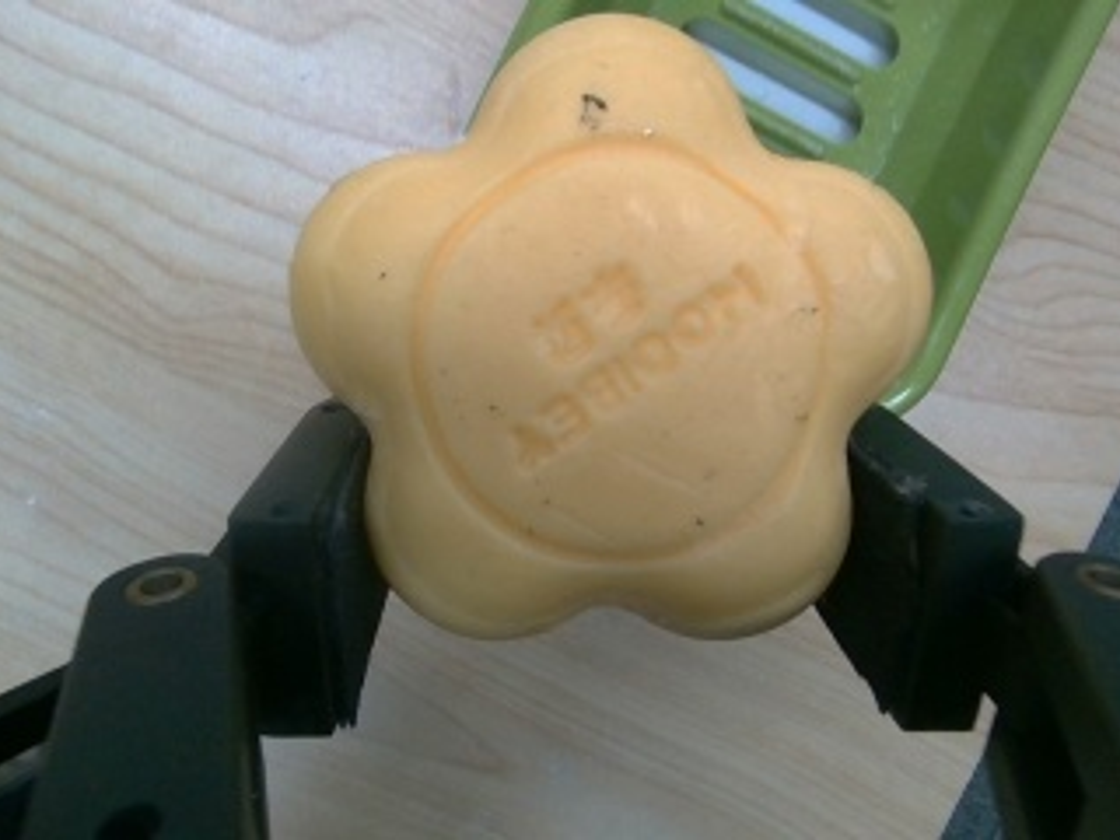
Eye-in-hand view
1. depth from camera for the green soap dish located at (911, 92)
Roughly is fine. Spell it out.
Six inches.
